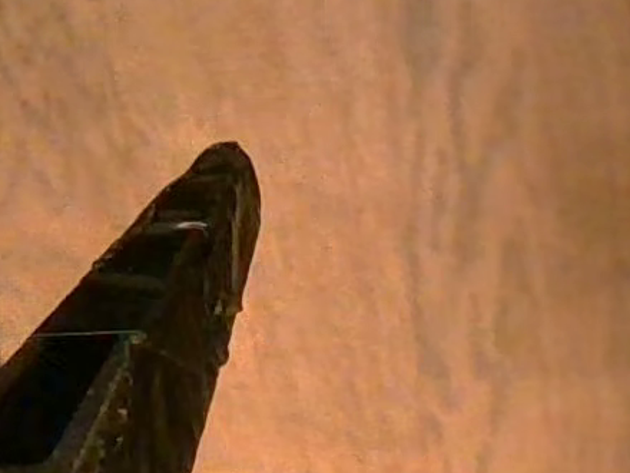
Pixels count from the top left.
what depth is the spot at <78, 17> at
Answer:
0.454 metres
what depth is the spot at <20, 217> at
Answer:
0.498 metres
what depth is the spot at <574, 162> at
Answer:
0.452 metres
